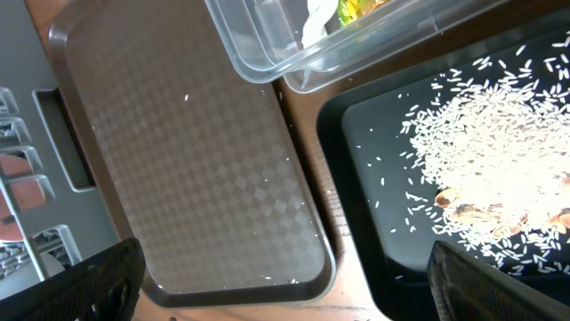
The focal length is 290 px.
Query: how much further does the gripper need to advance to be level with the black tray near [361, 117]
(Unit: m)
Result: 0.159 meters
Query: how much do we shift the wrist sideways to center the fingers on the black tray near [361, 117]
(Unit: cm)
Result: right: 6.4 centimeters
